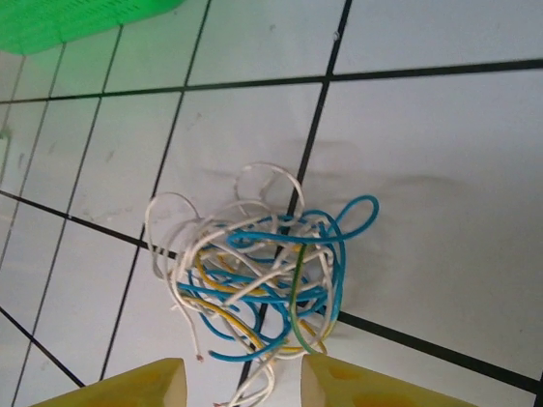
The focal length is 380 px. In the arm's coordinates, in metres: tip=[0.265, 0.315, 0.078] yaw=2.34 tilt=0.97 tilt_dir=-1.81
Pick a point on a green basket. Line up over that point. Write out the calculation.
Green basket: pixel (15, 26)
Spot straight below the gripper: (351, 367)
Offset right in the picture ~ -0.238 m
Offset up in the picture ~ 0.275 m
Picture right, in the arm's axes = (cos(yaw), sin(yaw)) = (cos(2.34), sin(2.34)) = (-0.696, 0.718)
Picture up, in the arm's axes = (-sin(yaw), cos(yaw)) = (-0.718, -0.696)
Move = offset right * picture right + offset up * picture up = -0.238 * (-0.696, 0.718) + 0.275 * (-0.718, -0.696) = (-0.032, -0.362) m
New position = tip + move = (0.265, 0.315) + (-0.032, -0.362) = (0.233, -0.047) m
Length of the move = sqrt((-0.032)**2 + (-0.362)**2) = 0.363 m
Lined up already (within 0.02 m)? 0.363 >= 0.02, so no
